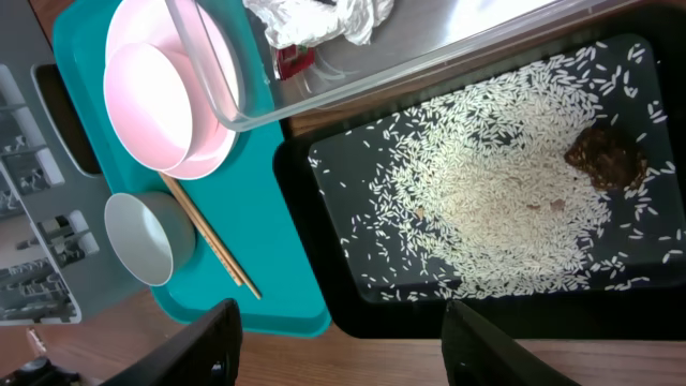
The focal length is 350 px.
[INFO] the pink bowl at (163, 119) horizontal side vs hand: left
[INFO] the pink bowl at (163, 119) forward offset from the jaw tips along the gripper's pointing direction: 308 millimeters
